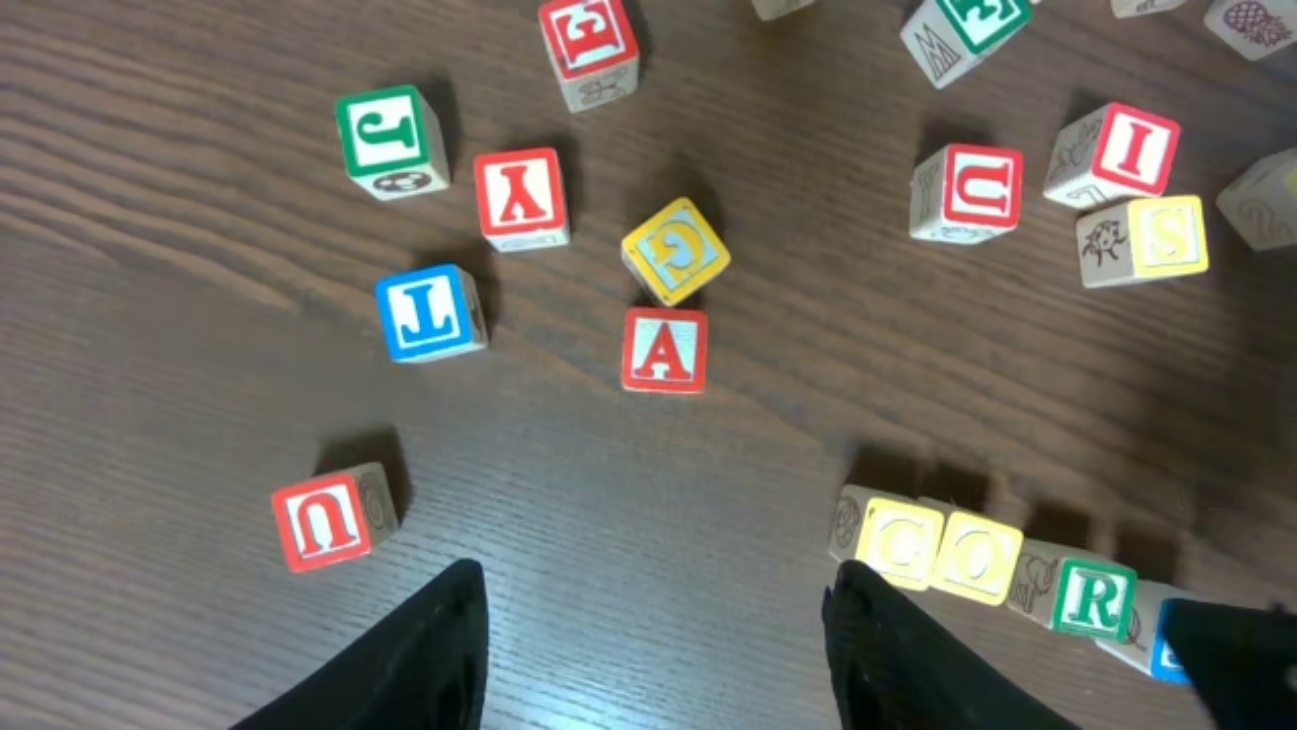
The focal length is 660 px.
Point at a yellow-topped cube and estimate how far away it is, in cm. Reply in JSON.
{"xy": [673, 250], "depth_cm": 24.1}
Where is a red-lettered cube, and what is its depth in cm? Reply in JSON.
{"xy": [663, 353], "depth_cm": 24.0}
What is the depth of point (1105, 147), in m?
0.250
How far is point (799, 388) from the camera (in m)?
0.273
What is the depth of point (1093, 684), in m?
0.277
